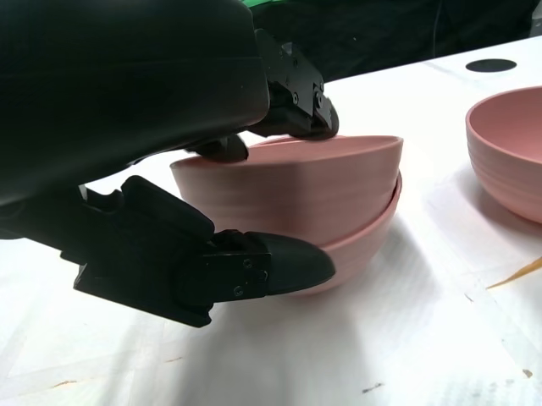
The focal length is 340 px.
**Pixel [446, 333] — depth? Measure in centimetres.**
~16.3 centimetres

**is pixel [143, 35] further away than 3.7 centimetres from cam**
yep

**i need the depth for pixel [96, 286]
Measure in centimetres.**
~8.4 centimetres

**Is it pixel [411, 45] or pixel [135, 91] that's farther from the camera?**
pixel [411, 45]

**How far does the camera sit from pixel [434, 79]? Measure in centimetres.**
~45.8 centimetres

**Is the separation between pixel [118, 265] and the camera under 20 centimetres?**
yep

